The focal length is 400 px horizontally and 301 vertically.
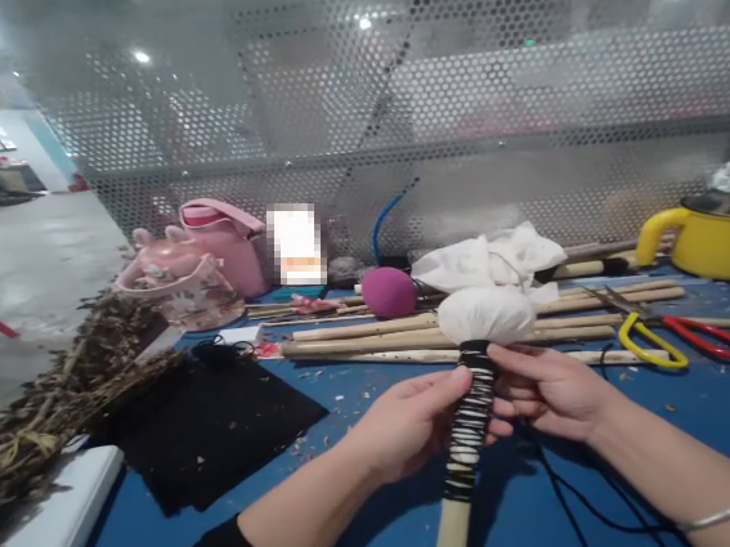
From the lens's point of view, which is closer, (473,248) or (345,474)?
(345,474)

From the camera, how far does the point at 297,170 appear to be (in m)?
0.646

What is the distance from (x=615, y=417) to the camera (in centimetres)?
24.5

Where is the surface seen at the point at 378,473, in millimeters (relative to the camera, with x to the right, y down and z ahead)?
(8, 175, 247)

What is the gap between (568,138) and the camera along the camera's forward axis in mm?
577

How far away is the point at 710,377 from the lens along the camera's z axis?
36.1 cm

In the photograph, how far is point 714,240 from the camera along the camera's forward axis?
0.526m

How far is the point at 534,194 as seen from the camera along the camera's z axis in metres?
0.637

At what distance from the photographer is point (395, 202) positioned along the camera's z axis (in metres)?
0.651

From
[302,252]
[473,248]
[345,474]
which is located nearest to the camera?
[345,474]

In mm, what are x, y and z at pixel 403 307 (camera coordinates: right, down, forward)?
(53, 62, 542)

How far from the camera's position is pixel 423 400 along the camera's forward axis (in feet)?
0.863

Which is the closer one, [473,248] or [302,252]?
[473,248]

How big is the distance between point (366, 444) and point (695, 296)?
53.1cm

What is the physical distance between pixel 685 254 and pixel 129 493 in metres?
0.770

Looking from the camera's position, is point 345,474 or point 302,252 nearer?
point 345,474

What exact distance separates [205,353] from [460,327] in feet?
1.178

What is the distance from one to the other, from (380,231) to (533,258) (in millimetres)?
251

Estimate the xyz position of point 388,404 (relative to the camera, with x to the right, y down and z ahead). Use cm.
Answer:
(1.6, 12.3, 27.1)

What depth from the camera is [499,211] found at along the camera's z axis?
2.172ft

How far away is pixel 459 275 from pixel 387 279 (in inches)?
3.95

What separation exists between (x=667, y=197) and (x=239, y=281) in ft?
2.314

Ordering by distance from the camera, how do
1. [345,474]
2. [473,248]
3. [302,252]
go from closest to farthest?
[345,474] < [473,248] < [302,252]
